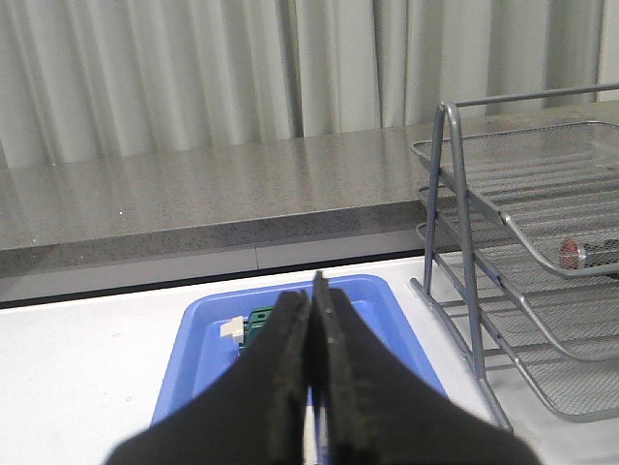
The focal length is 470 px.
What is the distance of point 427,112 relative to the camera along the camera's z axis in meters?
1.228

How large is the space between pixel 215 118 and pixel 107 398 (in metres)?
0.821

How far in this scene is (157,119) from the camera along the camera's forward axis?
3.949ft

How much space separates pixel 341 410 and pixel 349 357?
0.012 metres

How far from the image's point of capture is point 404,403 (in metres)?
0.069

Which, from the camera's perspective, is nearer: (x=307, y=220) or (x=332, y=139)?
(x=307, y=220)

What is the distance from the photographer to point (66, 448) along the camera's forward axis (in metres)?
0.446

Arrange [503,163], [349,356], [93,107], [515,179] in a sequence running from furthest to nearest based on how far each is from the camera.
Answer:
1. [93,107]
2. [503,163]
3. [515,179]
4. [349,356]

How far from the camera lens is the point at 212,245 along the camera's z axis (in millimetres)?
720

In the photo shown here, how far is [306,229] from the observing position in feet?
2.373

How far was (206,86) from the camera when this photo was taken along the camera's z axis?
118.1 centimetres

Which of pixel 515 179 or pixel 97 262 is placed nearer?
pixel 515 179

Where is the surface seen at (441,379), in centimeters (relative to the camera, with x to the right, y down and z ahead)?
(13.4, 17.1, 48.7)

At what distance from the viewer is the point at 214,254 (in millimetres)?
727

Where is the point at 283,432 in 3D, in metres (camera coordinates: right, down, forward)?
(-0.004, 0.030, 0.066)

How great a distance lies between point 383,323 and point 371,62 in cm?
76.3

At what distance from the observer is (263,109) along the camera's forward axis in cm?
120.5

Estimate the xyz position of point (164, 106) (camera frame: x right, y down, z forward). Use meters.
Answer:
(-0.358, -0.258, 1.173)

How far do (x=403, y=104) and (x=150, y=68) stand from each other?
24.83 inches

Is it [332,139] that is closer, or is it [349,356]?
[349,356]

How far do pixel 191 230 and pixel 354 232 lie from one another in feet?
0.807

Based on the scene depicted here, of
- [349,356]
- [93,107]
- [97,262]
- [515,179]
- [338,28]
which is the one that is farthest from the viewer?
[93,107]
